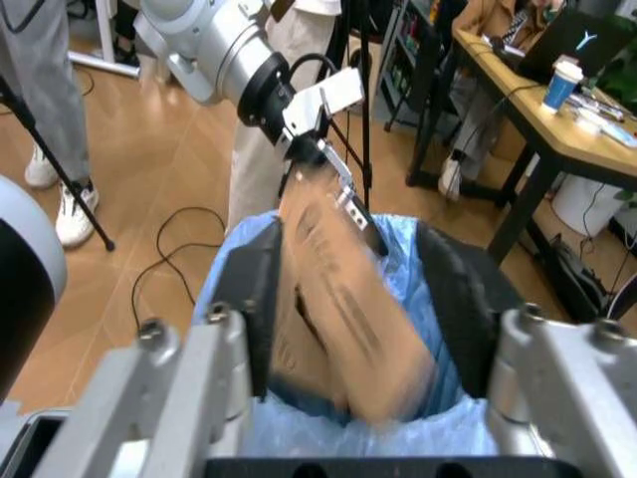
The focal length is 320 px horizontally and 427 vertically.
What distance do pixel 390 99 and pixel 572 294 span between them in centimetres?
171.7

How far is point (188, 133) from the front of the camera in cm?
188.9

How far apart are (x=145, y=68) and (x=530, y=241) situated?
2709mm

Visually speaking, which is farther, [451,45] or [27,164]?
[451,45]

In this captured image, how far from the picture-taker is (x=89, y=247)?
1.28m

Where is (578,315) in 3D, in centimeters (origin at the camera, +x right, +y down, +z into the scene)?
(131.1, 28.7, 159.3)

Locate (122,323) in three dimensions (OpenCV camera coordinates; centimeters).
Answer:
(-68.4, 22.3, 112.6)

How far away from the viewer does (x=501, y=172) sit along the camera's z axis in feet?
8.20

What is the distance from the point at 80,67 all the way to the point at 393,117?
2.15 metres

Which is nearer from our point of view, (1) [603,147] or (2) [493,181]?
(1) [603,147]

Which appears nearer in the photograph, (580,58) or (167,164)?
(580,58)

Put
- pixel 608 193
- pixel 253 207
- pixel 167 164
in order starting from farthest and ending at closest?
pixel 608 193 → pixel 167 164 → pixel 253 207

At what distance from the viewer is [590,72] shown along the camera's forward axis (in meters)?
1.39

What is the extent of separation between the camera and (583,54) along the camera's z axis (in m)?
1.34

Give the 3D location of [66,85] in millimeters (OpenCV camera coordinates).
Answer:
(-884, -406, 1122)

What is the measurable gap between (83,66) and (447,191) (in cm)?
236.4

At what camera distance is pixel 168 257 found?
4.384 ft

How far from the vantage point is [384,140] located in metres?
2.39

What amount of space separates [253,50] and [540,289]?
78.32 inches

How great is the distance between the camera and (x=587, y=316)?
5.131ft

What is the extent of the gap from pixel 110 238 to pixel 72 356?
1.376 ft

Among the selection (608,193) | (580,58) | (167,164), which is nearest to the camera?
(580,58)

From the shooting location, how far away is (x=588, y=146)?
1.05 m
